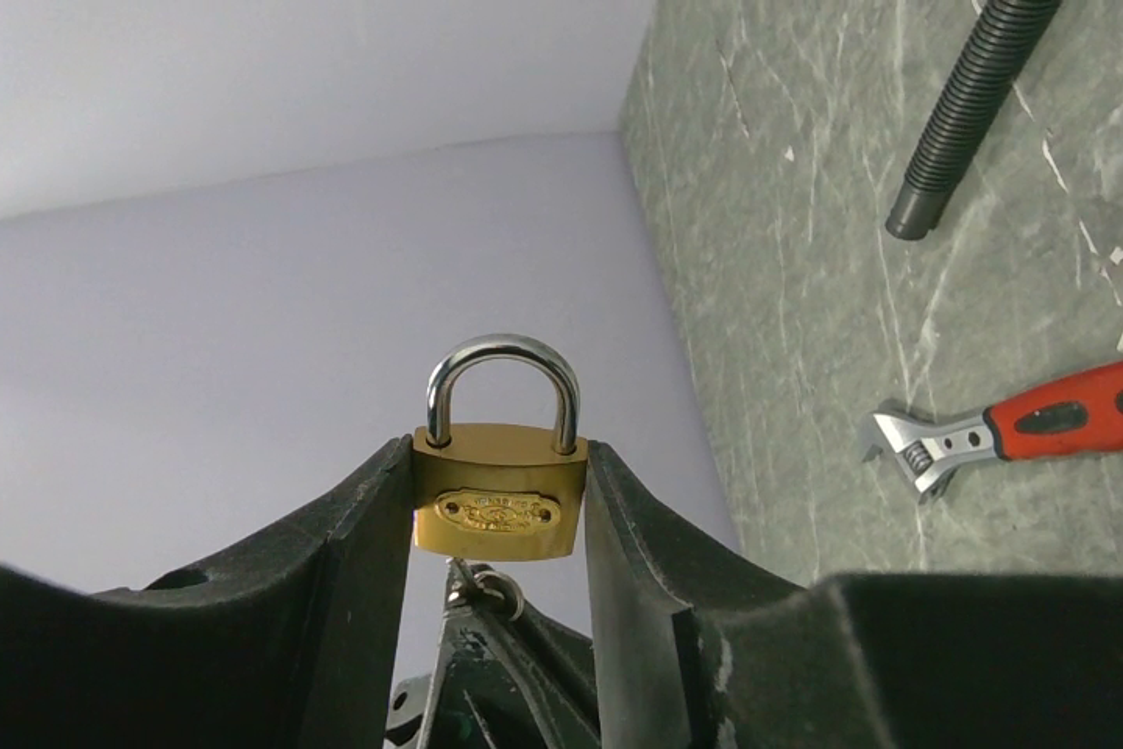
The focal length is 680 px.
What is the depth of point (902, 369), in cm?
43.2
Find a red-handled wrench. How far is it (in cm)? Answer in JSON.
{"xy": [1100, 412], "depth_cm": 28.8}
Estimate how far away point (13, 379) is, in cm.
76.5
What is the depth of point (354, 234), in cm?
85.0
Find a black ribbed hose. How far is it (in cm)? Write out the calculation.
Location: (994, 50)
Endpoints: (941, 98), (989, 124)
Apparent size = √((989 - 941)² + (124 - 98)²) = 55 px
True size ≈ 2.6 cm
Depth = focal length · true size / apparent size = 680 · 2.6 / 55 = 32.1 cm
